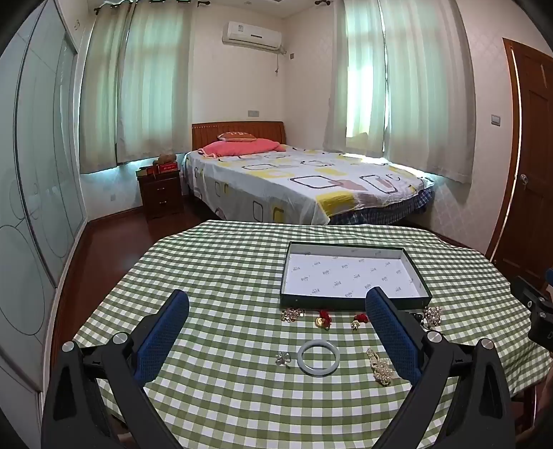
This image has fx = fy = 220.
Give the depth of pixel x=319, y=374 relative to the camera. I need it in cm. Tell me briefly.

The distance from the camera to pixel x=319, y=374 is 27.3 cm.

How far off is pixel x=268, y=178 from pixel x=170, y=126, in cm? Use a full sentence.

The real-world distance between pixel x=170, y=126 and pixel x=268, y=178 is approximately 178.6 cm.

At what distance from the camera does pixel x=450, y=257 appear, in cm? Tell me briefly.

Pixel x=450, y=257 sits 55.6 cm from the camera.

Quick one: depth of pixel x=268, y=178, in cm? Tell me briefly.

The depth at pixel x=268, y=178 is 112.0 cm.

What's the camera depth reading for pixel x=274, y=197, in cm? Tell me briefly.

Along the camera's viewing axis, pixel x=274, y=197 is 103.5 cm out.

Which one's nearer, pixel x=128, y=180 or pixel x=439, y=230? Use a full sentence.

In this photo, of pixel x=128, y=180 and pixel x=439, y=230, the one closer to the camera is pixel x=439, y=230.

